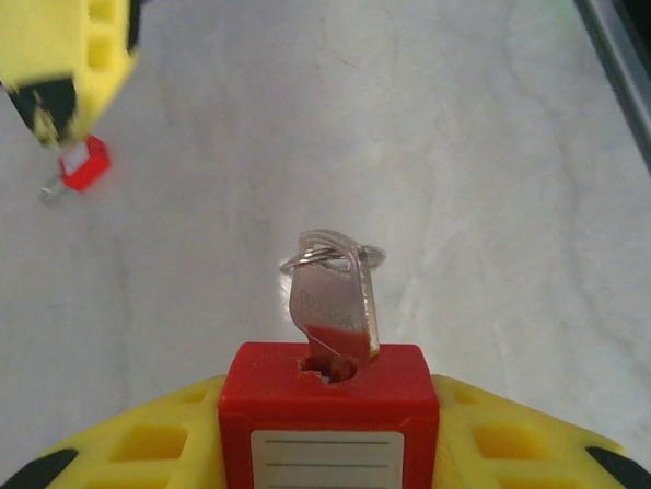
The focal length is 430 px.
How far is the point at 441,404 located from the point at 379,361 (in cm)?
1.4

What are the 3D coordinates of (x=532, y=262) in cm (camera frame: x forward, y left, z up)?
(23.1, -11.2, -0.9)

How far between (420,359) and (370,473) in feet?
0.075

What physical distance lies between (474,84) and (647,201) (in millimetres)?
125

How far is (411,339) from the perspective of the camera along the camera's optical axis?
0.803 feet

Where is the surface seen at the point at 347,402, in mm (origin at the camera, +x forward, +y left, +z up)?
(72, -4, -26)

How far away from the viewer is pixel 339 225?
0.953 feet

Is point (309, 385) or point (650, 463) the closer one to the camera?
point (309, 385)

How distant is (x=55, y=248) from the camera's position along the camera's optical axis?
0.425m

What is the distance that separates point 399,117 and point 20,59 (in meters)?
0.228

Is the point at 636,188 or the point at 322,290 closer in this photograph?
the point at 322,290

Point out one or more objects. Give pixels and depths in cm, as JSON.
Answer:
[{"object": "red padlock", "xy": [326, 395], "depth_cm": 7.3}, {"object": "silver key", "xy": [334, 301], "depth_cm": 8.4}]

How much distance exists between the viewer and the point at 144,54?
477 millimetres

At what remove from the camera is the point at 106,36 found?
12.5 cm

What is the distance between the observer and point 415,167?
0.920 ft

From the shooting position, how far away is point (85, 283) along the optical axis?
0.387m

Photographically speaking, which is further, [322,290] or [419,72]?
[419,72]

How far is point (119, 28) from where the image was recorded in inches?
5.00
